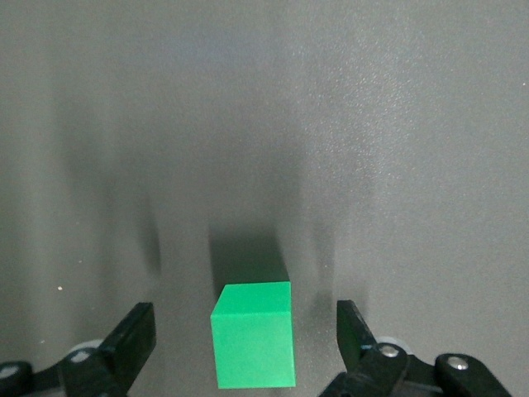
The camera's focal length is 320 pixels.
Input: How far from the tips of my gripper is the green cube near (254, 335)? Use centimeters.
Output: 3.2 centimeters.
